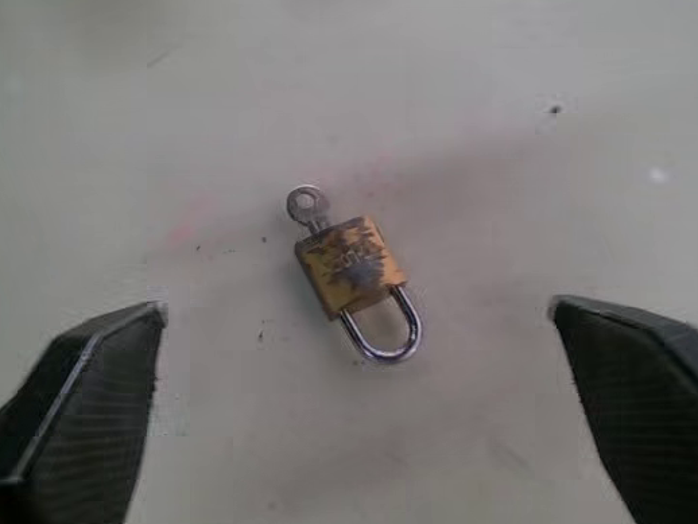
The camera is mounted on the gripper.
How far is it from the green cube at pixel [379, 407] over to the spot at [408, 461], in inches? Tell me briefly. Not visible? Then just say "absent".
absent
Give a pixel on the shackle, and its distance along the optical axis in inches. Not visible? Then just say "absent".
[383, 328], 5.5 inches
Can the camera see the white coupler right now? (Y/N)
N
